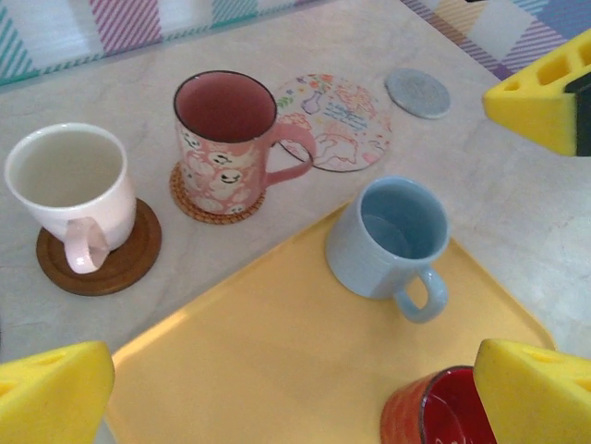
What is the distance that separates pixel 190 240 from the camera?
37.4 cm

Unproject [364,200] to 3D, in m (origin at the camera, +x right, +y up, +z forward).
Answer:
(0.075, 0.023, 0.366)

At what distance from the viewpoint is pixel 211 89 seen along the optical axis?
1.085ft

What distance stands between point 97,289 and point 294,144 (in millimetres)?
277

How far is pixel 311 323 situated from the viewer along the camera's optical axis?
0.351 m

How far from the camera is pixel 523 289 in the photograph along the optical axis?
41.8 cm

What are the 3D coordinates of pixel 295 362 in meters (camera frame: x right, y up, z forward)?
(0.004, -0.127, 0.330)

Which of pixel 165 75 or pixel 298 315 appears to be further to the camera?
pixel 165 75

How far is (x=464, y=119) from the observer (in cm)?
55.7

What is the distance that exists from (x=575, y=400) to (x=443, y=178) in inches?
18.04

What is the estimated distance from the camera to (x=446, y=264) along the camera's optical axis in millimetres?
414

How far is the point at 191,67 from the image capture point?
50.4cm

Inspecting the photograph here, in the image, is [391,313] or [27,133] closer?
[391,313]

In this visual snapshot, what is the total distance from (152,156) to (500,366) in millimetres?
408

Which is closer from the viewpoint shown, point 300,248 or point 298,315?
point 298,315

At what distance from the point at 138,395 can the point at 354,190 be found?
1.025 ft

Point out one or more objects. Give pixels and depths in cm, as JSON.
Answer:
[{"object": "bare grey disc", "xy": [417, 92], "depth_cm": 56.2}]

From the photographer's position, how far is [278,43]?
0.566m
